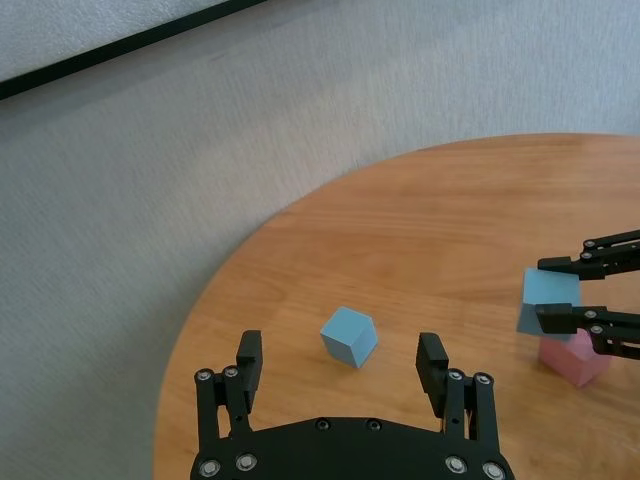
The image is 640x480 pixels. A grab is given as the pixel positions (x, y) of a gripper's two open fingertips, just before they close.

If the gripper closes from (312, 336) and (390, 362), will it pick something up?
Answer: Yes

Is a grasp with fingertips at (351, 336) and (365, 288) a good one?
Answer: No

